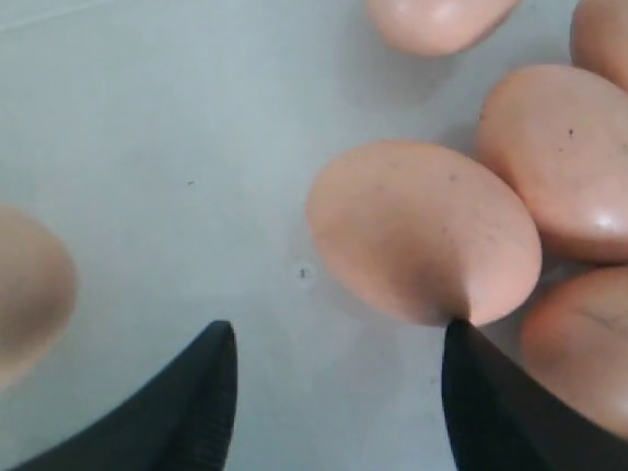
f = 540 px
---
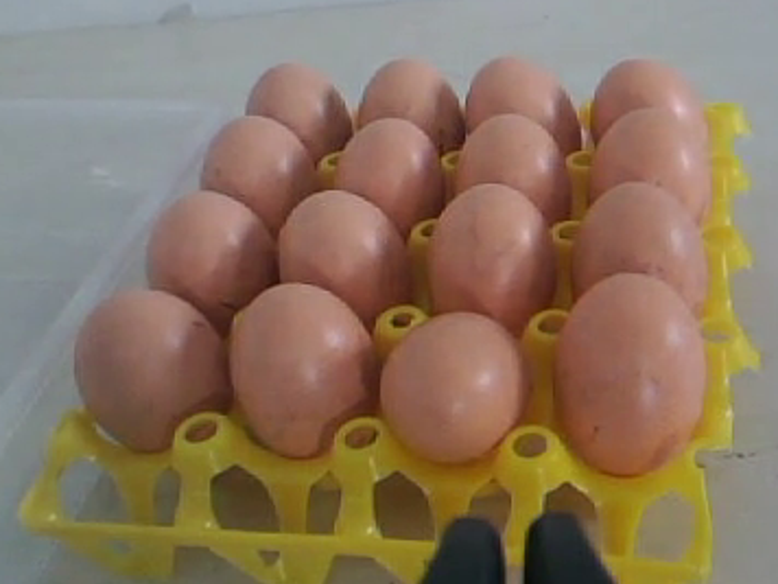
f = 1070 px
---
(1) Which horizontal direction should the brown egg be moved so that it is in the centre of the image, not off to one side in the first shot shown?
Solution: left
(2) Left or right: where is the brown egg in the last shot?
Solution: left
